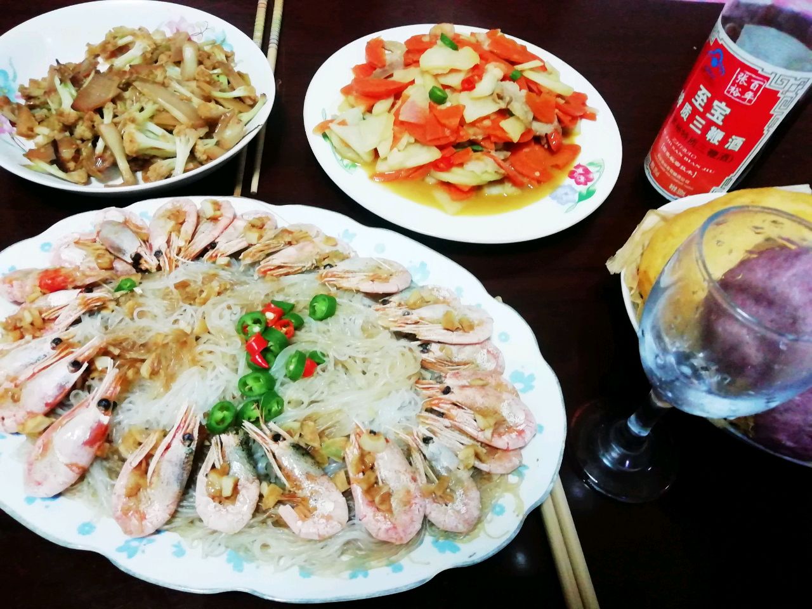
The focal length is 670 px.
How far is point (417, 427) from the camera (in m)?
0.418
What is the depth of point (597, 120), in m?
0.592
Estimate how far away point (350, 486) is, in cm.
38.9
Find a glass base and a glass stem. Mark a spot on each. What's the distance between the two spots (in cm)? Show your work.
Glass base: at (620, 457), depth ≈ 42.8 cm
Glass stem: at (632, 434), depth ≈ 42.8 cm
Gap across the image ≈ 1.6 cm
Depth gap = 42.8 - 42.8 = 0.0 cm
Total distance = sqrt(gap across the image^2 + depth gap^2) = sqrt(1.6^2 + 0.0^2) = 1.6 cm
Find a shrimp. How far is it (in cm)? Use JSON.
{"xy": [155, 477], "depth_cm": 37.4}
